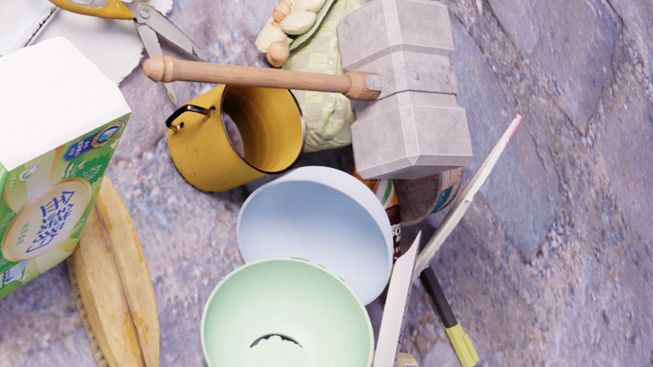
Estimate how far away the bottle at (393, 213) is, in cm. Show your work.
Edges: (355, 167), (399, 257)
Actual size: about 10.5 cm
Size in pixels = sqrt((399 - 355)^2 + (257 - 167)^2) = 100 px
Focal length: about 790 px
Depth = focal length * actual size / size in pixels = 790 * 10.5 / 100 = 83.0 cm
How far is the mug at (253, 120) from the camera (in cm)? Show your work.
Edges: (166, 136), (305, 136)
Actual size: about 13.1 cm
Size in pixels = 305 - 166 = 139 px
Depth = focal length * actual size / size in pixels = 790 * 13.1 / 139 = 74.5 cm
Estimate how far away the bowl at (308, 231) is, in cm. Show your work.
Edges: (241, 206), (393, 261)
Actual size: about 15.5 cm
Size in pixels = sqrt((393 - 241)^2 + (261 - 206)^2) = 162 px
Depth = focal length * actual size / size in pixels = 790 * 15.5 / 162 = 75.6 cm
